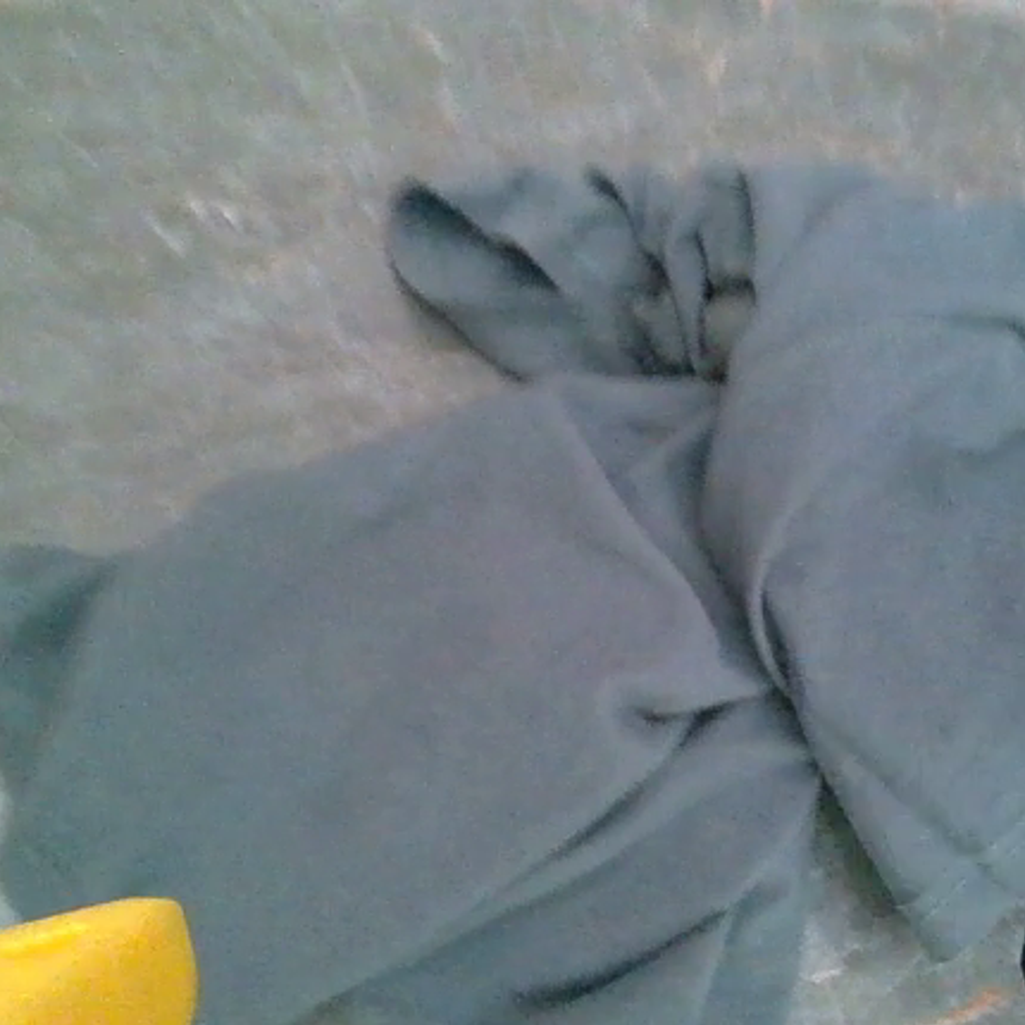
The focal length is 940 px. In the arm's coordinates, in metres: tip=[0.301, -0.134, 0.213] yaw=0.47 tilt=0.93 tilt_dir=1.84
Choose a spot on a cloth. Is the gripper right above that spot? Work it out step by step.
Cloth: at (470, 713)
Going straight down, the gripper lands at: (446, 987)
Offset right in the picture ≈ 0.000 m
Offset up in the picture ≈ 0.068 m
Picture right, in the arm's axes = (cos(yaw), sin(yaw)) = (cos(0.47), sin(0.47)) = (0.892, 0.453)
Picture up, in the arm's axes = (-sin(yaw), cos(yaw)) = (-0.453, 0.892)
Move = offset right × picture right + offset up × picture up = 0.000 × (0.892, 0.453) + 0.068 × (-0.453, 0.892) = (-0.031, 0.061) m
Target = tip + move = (0.301, -0.134) + (-0.031, 0.061) = (0.270, -0.073) m
Length of the move = √((-0.031)² + 0.061²) = 0.068 m
Lined up (within 0.02 m)? 0.068 ≥ 0.02, so no
